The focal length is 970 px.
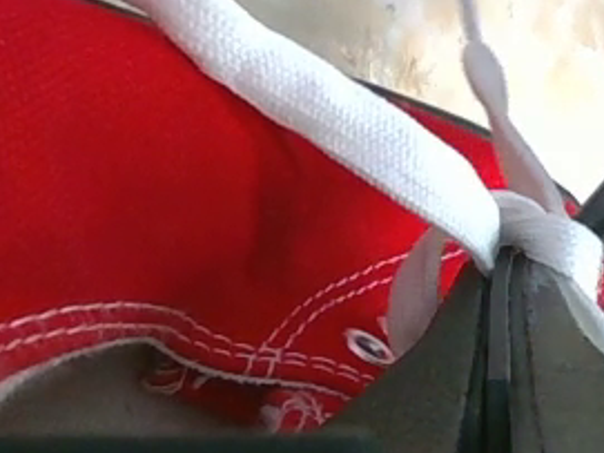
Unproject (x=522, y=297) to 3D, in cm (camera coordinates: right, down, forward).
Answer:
(2.8, 0.9, 12.0)

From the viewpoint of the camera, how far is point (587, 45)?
0.294m

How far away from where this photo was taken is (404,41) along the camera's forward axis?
215 mm

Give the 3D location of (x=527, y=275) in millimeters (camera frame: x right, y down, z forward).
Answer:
(30, 7, 128)

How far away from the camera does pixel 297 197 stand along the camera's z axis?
0.491 ft

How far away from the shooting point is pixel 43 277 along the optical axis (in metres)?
0.116

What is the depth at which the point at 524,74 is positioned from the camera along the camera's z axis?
0.864ft

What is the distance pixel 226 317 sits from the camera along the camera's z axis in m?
0.150

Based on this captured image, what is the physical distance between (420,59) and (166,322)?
0.353 ft

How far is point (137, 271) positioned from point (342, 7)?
0.292ft

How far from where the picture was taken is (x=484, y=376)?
0.098 m

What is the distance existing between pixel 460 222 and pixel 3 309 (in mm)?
57

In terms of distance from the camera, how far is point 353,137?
0.127 meters

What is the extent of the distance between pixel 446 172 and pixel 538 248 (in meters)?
0.018

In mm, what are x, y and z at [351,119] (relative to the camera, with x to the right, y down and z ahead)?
(7, -14, 127)

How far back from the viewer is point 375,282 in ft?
0.562
